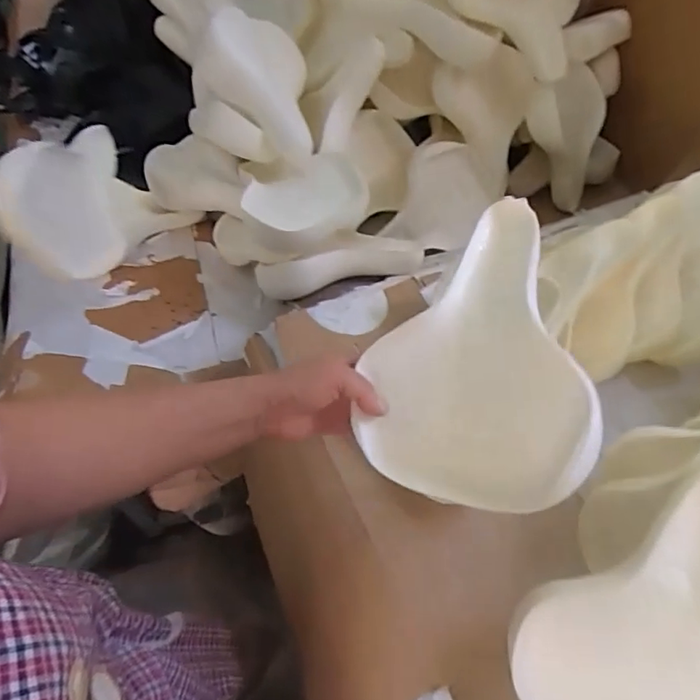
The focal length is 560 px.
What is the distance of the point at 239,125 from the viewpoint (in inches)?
33.37

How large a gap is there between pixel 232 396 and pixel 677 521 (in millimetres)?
385

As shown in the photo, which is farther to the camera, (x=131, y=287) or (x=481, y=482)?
(x=131, y=287)

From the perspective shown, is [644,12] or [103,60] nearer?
[644,12]

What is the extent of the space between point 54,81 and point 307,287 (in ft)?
2.594

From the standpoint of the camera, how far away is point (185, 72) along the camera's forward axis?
1.111 meters

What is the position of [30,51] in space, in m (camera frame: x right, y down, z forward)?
(-0.658, -0.614, 1.152)

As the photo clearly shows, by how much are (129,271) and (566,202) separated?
0.841 metres

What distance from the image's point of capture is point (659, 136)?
100.9 cm

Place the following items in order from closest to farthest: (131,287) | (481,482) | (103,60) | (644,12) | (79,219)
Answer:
(481,482) → (79,219) → (131,287) → (644,12) → (103,60)

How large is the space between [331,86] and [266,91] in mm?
118

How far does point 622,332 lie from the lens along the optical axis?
26.31 inches

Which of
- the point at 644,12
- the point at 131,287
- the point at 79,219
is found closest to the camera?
the point at 79,219

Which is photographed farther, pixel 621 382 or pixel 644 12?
pixel 644 12

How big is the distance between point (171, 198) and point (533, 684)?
885 millimetres

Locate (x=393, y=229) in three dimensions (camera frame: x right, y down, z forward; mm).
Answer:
(74, -206, 958)

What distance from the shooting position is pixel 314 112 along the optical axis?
0.956 meters

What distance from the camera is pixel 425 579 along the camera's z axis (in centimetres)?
59.9

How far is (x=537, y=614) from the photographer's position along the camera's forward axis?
1.594ft

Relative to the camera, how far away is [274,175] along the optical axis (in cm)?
87.8

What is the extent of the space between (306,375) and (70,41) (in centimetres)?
117.0

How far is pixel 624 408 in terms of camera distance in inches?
28.76

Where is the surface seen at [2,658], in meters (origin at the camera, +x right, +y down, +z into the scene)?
(-0.151, 0.134, 0.243)
